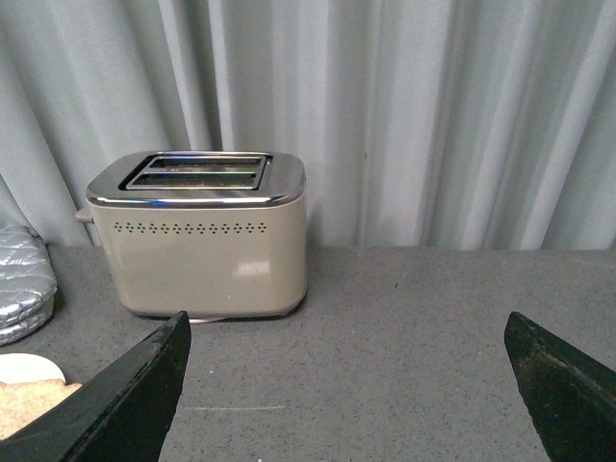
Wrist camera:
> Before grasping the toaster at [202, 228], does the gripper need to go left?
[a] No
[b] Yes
b
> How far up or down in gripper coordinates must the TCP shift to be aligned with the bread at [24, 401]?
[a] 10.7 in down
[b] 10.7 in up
a
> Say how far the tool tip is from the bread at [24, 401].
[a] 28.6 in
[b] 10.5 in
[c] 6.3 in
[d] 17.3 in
d
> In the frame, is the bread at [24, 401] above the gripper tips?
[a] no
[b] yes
a
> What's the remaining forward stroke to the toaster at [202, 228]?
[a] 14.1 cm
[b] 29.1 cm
b
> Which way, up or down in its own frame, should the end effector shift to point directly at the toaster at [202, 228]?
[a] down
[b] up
a
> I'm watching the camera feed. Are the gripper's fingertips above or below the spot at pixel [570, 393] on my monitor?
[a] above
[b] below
a
